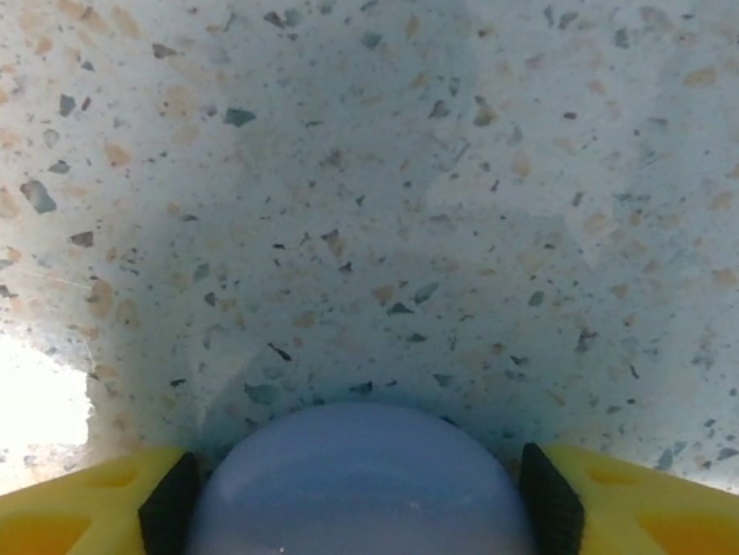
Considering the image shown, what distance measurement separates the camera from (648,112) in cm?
7.9

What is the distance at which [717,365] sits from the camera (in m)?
0.09

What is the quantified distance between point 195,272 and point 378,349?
0.090 ft

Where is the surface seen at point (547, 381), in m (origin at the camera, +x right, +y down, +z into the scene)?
(0.026, 0.015, 0.092)

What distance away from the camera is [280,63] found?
7.5cm

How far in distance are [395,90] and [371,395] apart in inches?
1.69

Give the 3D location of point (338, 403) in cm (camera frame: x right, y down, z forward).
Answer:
(-0.4, 1.7, 8.6)

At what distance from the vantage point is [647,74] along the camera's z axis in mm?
78

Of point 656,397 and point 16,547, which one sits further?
point 656,397

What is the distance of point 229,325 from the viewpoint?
87 mm

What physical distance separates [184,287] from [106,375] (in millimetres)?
18

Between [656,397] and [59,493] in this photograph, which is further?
[656,397]

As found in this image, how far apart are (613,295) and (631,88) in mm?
28

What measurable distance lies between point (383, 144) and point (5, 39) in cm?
4.8

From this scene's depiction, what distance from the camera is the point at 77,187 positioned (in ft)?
0.26

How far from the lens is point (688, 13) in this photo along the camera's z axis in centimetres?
7.5

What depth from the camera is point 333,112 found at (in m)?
0.08

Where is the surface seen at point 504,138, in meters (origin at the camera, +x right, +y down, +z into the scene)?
(0.017, -0.018, 0.079)

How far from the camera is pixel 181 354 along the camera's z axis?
0.288ft

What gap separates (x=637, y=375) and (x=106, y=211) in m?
0.08
